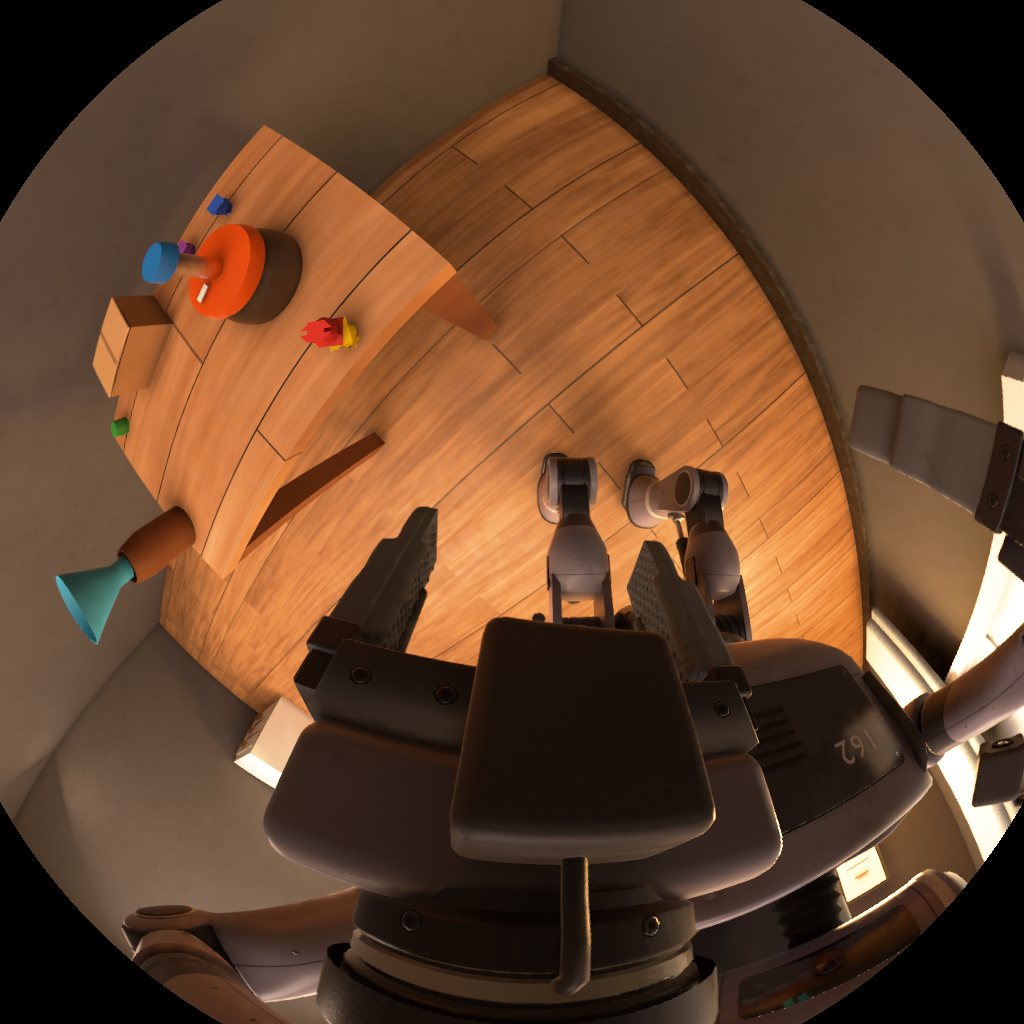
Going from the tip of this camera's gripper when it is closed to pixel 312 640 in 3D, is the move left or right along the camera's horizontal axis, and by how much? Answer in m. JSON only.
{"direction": "left", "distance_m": 0.062}

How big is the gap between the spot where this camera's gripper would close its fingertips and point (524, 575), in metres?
1.23

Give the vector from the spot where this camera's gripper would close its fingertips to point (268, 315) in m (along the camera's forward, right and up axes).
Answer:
(0.130, -0.283, 0.236)

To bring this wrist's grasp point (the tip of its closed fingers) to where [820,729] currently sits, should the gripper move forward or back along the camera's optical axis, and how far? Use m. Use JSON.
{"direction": "forward", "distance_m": 0.033}

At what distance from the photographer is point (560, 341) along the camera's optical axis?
1.01 m

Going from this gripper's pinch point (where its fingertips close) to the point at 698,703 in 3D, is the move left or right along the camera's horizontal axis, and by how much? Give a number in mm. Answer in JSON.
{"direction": "right", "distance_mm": 30}

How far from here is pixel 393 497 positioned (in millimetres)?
1243

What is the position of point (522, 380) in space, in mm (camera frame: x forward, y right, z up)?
(1064, 33, 414)

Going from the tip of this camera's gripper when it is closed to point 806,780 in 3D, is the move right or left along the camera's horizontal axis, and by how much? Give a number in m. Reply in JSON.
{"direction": "right", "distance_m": 0.221}

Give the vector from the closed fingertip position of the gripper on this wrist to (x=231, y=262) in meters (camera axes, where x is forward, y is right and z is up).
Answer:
(0.049, -0.285, 0.260)

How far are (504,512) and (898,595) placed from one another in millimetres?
2099

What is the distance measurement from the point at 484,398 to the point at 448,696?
1107 mm

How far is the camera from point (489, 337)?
3.294 feet

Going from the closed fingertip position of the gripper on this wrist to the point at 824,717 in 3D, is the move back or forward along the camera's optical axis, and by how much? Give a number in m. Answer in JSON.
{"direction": "forward", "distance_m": 0.043}

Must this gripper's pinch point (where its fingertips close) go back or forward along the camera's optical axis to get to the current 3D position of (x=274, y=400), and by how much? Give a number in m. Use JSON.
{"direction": "forward", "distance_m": 0.188}

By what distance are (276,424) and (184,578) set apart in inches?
84.85

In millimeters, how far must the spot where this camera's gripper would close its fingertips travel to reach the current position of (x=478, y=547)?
1173

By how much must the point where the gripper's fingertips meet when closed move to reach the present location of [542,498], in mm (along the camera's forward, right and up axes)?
(836, 74, 55)

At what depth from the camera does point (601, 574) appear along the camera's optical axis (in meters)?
0.62

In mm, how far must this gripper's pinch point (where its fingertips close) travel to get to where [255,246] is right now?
377
